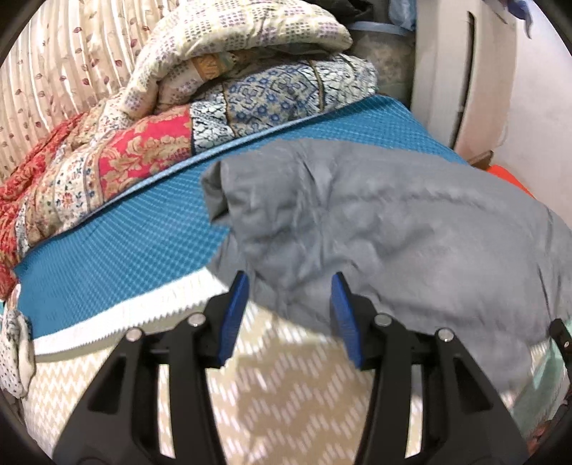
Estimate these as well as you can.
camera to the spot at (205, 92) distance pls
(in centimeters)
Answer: 42.3cm
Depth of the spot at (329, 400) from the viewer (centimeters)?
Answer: 14.4cm
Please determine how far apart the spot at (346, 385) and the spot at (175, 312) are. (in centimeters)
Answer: 19.7cm
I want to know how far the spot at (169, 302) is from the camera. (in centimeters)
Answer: 22.7cm
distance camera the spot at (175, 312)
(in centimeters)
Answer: 21.8cm
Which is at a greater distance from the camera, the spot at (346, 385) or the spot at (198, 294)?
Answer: the spot at (198, 294)
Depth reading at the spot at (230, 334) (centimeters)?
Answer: 8.0cm
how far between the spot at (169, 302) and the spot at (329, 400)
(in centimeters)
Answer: 20.6cm
